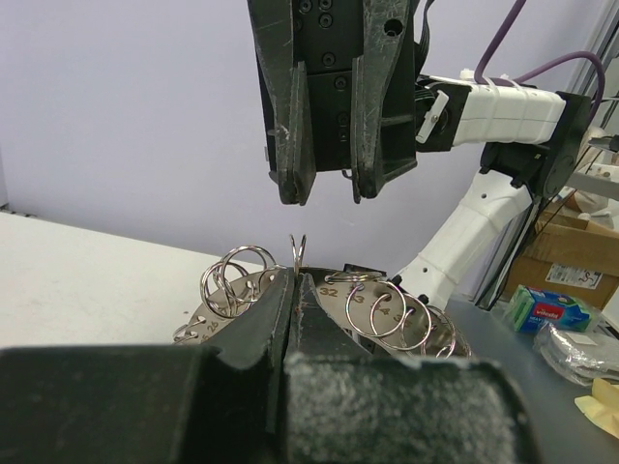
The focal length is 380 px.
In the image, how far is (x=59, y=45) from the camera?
26.60 inches

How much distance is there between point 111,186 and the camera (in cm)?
78.3

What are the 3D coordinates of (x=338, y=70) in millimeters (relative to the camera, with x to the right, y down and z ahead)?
(14, -76, 174)

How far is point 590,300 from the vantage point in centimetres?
89.5

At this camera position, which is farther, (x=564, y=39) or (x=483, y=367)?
(x=564, y=39)

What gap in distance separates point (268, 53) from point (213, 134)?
0.60m

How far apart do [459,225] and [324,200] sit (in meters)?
0.34

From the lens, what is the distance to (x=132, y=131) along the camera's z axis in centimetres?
73.5

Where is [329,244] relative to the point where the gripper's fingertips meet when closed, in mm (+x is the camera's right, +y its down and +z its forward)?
(51, -1, 665)

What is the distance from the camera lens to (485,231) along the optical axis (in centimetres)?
47.2

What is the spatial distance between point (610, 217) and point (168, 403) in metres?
1.26

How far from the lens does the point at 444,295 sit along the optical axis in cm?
48.0

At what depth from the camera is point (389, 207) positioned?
0.77 meters

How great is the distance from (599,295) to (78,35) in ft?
4.01

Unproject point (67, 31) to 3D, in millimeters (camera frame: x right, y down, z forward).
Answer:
(-426, -363, 665)

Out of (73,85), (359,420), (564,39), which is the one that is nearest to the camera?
(359,420)

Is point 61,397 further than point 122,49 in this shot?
No

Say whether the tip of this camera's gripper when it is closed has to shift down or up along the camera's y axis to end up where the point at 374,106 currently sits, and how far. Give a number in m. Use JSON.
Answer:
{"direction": "up", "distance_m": 0.064}

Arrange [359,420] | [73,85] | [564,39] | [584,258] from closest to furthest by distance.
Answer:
[359,420]
[564,39]
[73,85]
[584,258]

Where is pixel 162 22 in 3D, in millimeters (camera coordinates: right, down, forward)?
(-251, -371, 653)

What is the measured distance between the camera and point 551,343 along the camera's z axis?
662 mm

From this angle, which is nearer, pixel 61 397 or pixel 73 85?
pixel 61 397

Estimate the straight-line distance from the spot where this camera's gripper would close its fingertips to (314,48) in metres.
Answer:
0.10

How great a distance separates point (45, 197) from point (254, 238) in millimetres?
453

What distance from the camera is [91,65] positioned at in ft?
2.26

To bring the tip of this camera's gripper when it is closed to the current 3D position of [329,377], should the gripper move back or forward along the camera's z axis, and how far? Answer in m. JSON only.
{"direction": "back", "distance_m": 0.117}

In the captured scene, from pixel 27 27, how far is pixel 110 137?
0.721ft
